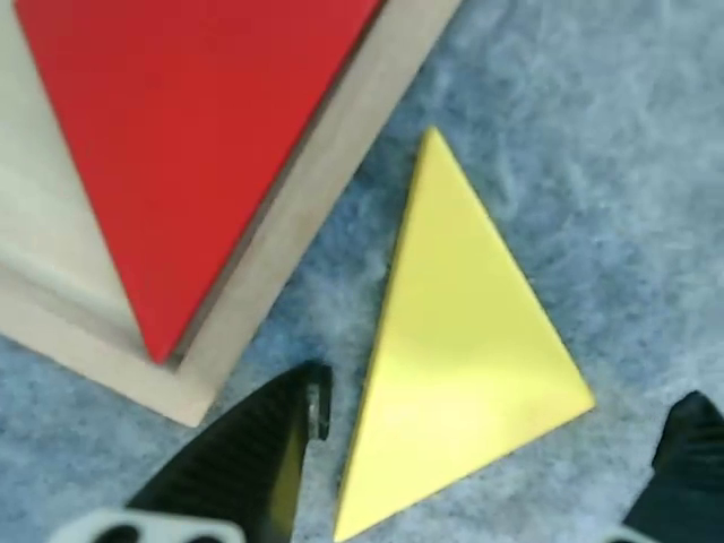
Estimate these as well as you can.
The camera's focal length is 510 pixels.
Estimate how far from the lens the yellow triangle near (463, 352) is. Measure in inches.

4.0 in

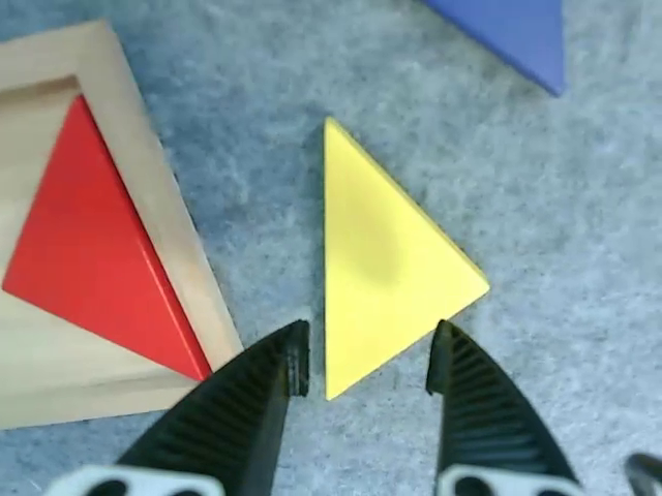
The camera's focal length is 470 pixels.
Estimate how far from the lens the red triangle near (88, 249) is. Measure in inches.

5.3 in

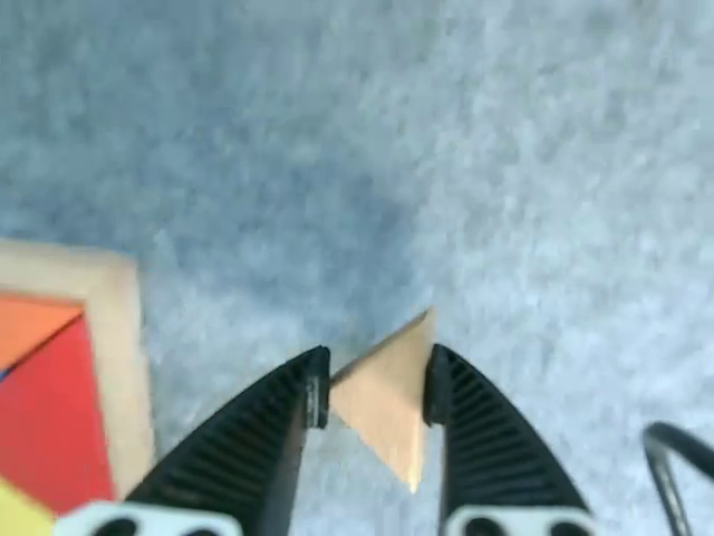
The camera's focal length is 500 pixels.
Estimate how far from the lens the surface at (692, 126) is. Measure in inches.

4.4 in

